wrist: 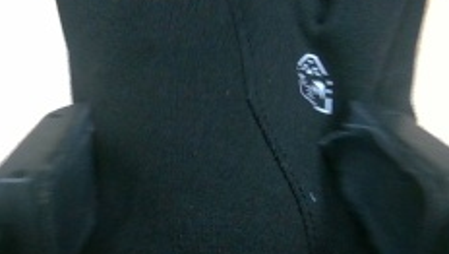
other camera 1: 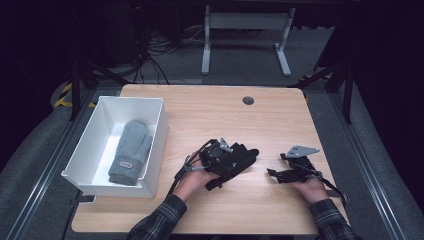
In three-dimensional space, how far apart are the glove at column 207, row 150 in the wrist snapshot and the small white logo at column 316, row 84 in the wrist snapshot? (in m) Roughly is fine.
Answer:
0.04 meters
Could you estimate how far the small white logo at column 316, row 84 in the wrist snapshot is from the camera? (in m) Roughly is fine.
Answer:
0.11 meters
